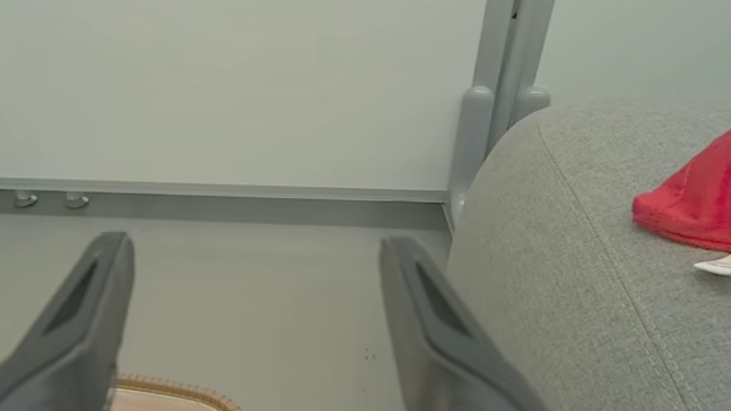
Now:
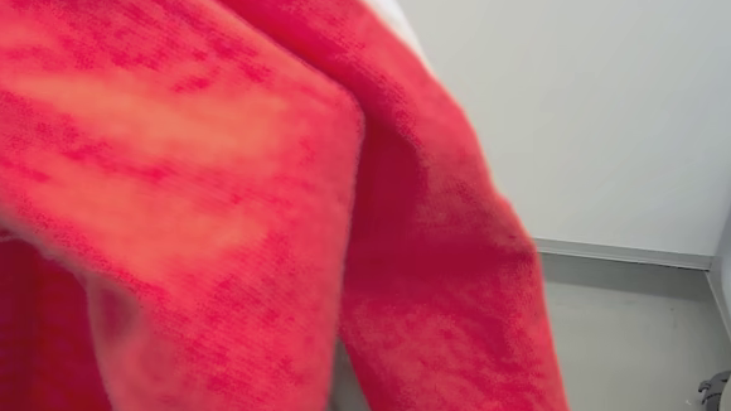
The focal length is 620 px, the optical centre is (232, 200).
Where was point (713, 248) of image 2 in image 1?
[445, 184]
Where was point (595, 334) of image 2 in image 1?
[360, 262]
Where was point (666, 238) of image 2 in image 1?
[409, 178]
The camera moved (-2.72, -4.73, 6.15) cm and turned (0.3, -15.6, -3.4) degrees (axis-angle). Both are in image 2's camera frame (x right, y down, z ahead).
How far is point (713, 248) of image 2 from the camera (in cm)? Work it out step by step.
Match in image 1: (445, 184)
Lens distortion: too large to triangulate
Estimated depth ≈ 66.6 cm
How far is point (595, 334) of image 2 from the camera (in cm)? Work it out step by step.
Match in image 1: (360, 262)
Lens distortion: small
Corrected for the turn = (360, 262) rotated by (-0.3, 15.6, 3.4) degrees = (547, 285)
Shift in y = 285 − 334 = -49 px
Pixels from centre = 285 − 200 = 85 px
Depth = (focal length × move down − pixels from centre × move ahead) ÷ shift = (620 × (-4.73) − 85 × 6.15) ÷ (-49) = (-2932.6 − 522.75) ÷ (-49) = -3455.35 ÷ (-49) = 70.5 cm
